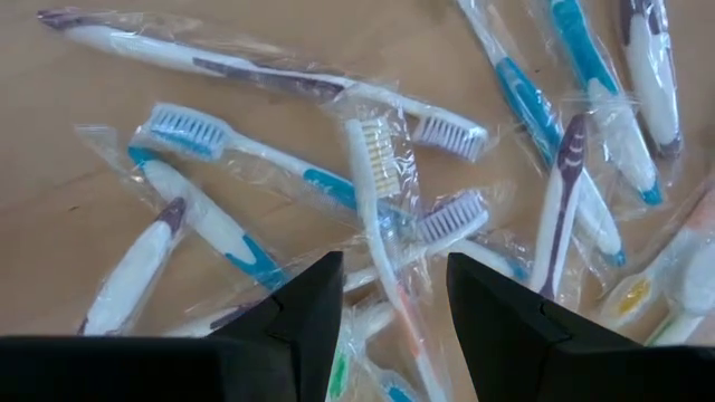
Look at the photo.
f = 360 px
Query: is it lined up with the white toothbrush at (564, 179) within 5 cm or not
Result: no
